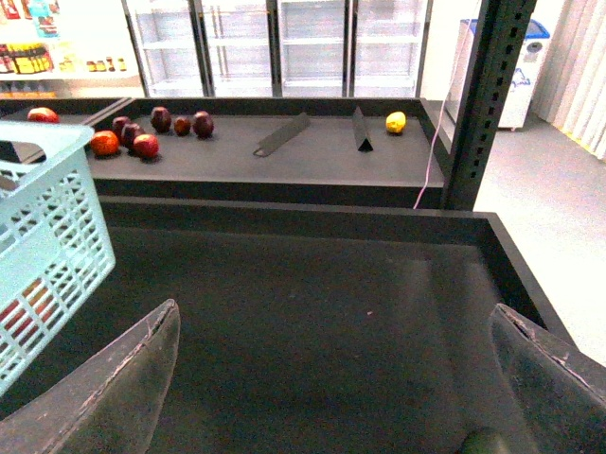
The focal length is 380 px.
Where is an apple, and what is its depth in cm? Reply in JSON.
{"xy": [203, 120], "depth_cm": 132.2}
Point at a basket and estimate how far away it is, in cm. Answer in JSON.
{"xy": [55, 246], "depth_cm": 42.4}
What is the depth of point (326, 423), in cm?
47.9
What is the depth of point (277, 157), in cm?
118.3
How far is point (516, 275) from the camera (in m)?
0.62
